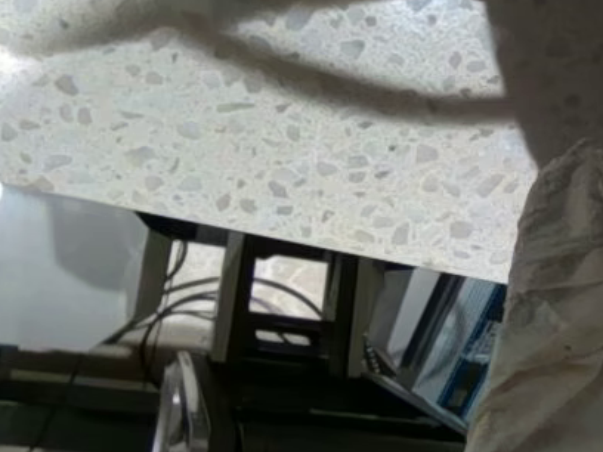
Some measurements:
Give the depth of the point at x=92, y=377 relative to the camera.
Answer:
139.7 cm.
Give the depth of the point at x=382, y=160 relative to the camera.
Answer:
17.2 cm.
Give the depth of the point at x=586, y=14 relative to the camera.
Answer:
15.5 cm.
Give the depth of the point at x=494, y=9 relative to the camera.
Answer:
15.5 cm.
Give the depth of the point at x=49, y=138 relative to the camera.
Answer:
16.7 cm.
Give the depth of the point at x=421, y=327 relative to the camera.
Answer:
94.4 cm.
